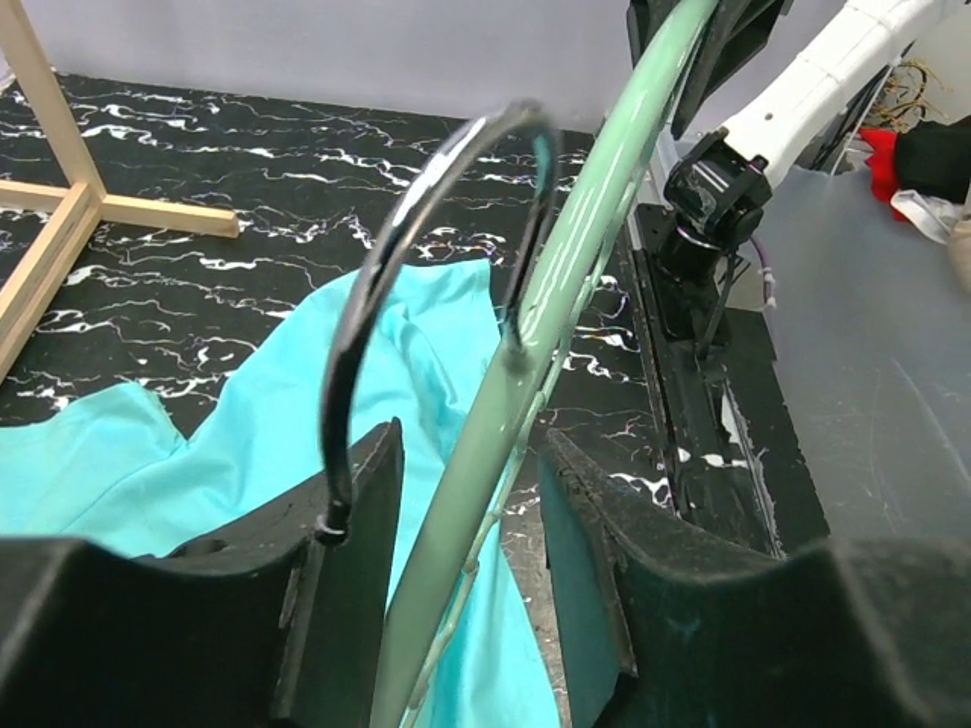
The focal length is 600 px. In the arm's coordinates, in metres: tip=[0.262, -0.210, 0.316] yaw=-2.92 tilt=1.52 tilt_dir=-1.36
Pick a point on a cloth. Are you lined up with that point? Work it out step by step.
Cloth: pixel (106, 470)
Spot straight below the gripper: (467, 443)
Offset right in the picture ≈ -0.219 m
Offset up in the picture ≈ 0.115 m (as if seen from straight overhead; perspective puts the point's pixel below the landing spot)
Picture right, in the arm's axes = (cos(yaw), sin(yaw)) = (cos(-2.92), sin(-2.92)) = (-0.976, -0.220)
Picture up, in the arm's axes = (-sin(yaw), cos(yaw)) = (0.220, -0.976)
Move = offset right · picture right + offset up · picture up = -0.219 · (-0.976, -0.220) + 0.115 · (0.220, -0.976) = (0.239, -0.064) m
Target = tip + move = (0.262, -0.210) + (0.239, -0.064) = (0.501, -0.274) m
Length of the move = √(0.239² + (-0.064)²) = 0.247 m
Lined up (within 0.02 m)? 0.247 ≥ 0.02, so no
